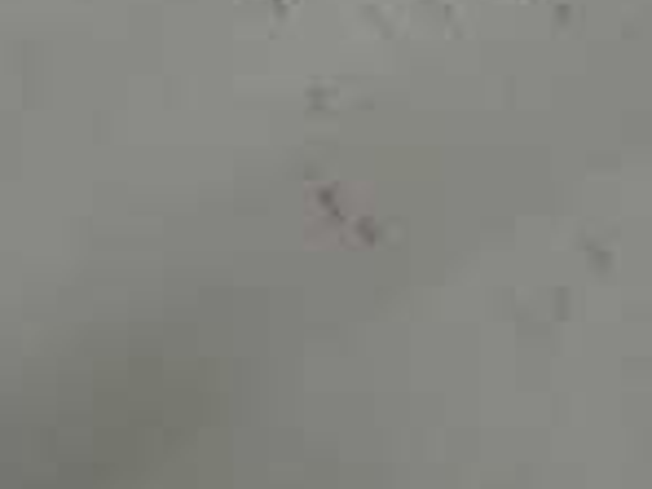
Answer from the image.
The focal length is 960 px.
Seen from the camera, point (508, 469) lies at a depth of 8 inches.
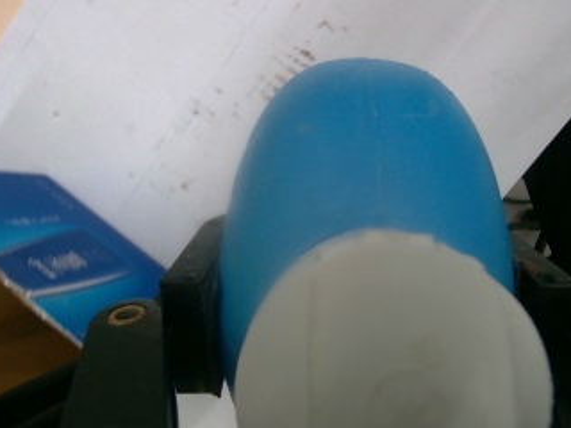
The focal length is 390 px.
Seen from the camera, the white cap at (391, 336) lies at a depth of 2 inches.
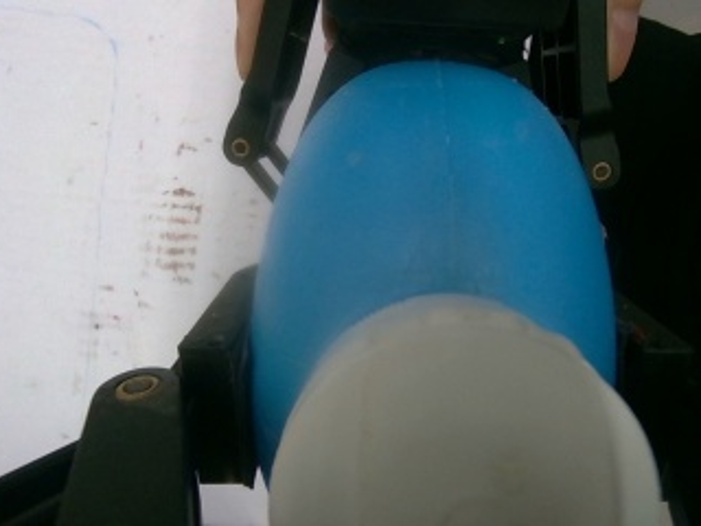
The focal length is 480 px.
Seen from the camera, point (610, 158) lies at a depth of 5 inches.
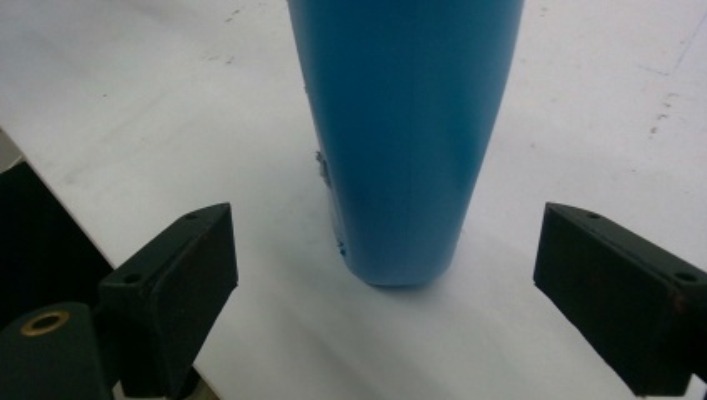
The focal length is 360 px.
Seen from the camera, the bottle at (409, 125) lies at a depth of 3 inches.
